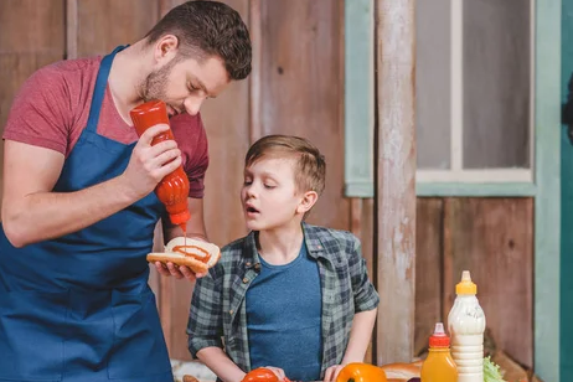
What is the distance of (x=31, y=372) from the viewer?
473cm

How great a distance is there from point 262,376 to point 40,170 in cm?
77

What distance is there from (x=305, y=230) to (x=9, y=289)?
1.15m

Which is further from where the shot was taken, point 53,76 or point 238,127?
point 238,127

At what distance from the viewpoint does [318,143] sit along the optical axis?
8.82 m

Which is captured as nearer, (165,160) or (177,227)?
(165,160)

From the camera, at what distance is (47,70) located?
15.5 ft

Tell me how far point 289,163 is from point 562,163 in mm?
4109

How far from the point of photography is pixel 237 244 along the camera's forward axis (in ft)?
18.2

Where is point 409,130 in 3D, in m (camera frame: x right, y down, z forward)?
(0.39, -0.19, 5.58)

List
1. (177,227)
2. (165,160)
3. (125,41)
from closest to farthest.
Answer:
1. (165,160)
2. (177,227)
3. (125,41)

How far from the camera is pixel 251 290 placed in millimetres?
5416

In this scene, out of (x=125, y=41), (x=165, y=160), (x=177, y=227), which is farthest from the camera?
(x=125, y=41)

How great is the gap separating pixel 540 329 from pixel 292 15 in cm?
207

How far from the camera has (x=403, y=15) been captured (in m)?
5.55

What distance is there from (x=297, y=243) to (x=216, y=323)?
356 mm

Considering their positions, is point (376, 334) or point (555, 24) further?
point (555, 24)

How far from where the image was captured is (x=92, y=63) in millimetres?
4856

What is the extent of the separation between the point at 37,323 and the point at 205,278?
2.77ft

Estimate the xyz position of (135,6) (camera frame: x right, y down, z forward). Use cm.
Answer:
(-74, -90, 876)

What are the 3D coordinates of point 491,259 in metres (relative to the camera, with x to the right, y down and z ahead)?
(1.06, 0.35, 9.20)

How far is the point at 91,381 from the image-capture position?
484 centimetres

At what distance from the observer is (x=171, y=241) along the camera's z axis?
4828 millimetres
